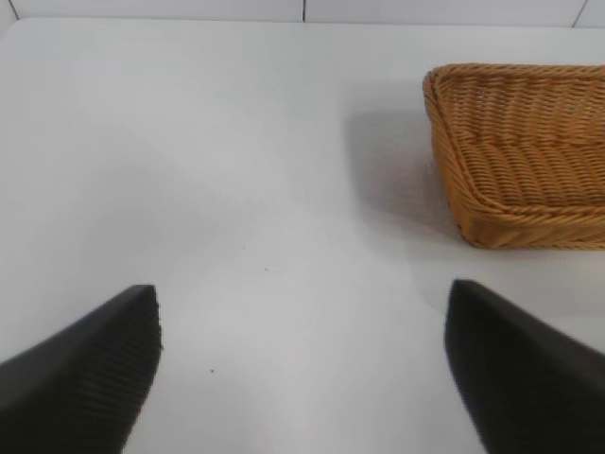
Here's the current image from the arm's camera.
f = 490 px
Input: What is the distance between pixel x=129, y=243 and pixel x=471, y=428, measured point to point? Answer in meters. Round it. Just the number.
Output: 0.31
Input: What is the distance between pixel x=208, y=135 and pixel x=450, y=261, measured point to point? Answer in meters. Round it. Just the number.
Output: 0.28
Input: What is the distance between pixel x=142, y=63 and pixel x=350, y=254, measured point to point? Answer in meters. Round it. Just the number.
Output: 0.37
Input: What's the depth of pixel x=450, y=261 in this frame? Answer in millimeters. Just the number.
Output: 437
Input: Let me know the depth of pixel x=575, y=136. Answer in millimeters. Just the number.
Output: 526
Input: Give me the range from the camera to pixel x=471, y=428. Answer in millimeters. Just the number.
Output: 345
